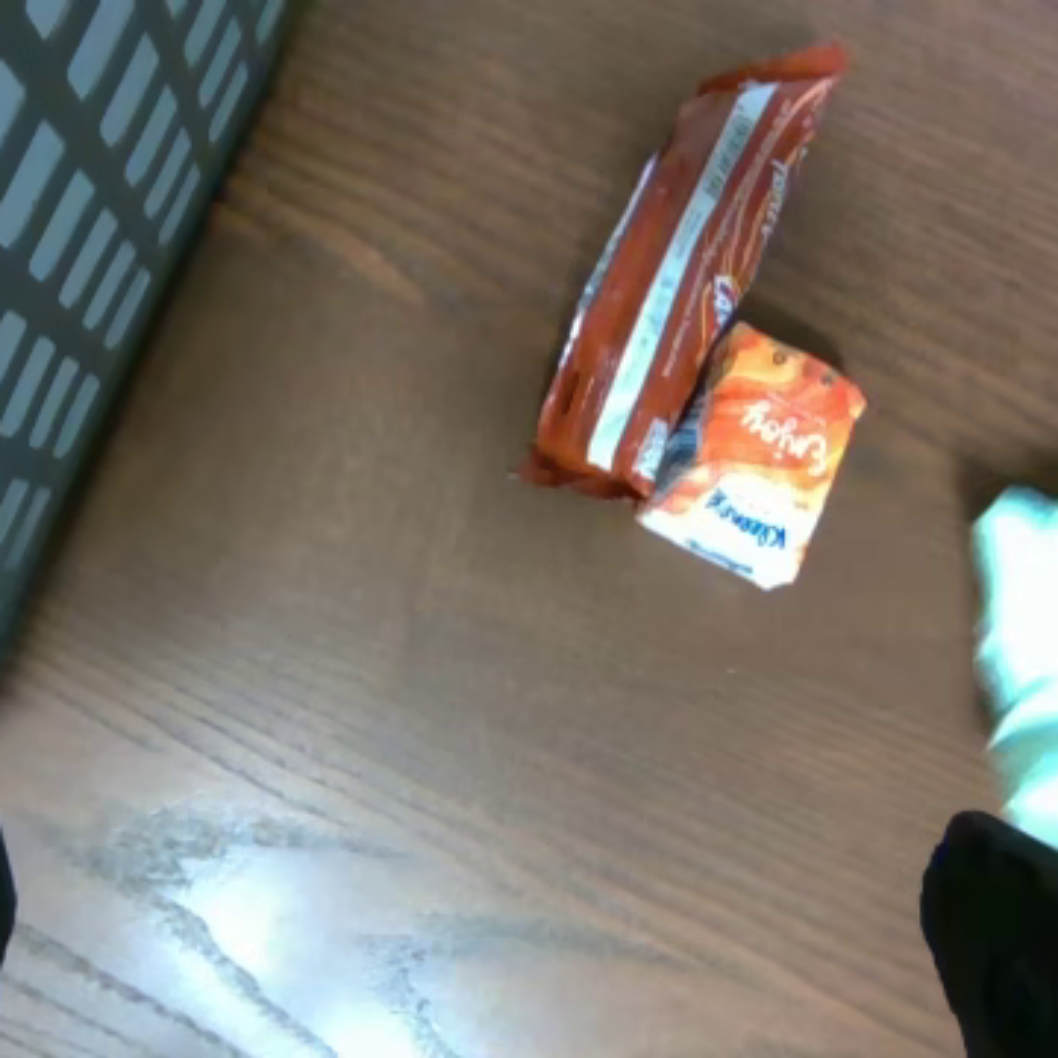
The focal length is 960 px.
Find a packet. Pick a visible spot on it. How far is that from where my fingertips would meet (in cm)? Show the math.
Where the fingertips would meet: at (453, 868), depth ≈ 9.5 cm
Packet: at (759, 442), depth ≈ 30.4 cm
Forward = object depth - fingertip depth = 30.4 - 9.5 = 20.9 cm
Right of the fingertips ≈ 9.5 cm
Down from the fingertips ≈ -6.2 cm
Distance = sqrt(forward^2 + right^2 + down^2) = sqrt(20.9^2 + 9.5^2 + (-6.2)^2) = 23.8 cm
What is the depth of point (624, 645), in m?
0.333
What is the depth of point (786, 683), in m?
0.333
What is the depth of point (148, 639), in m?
0.330
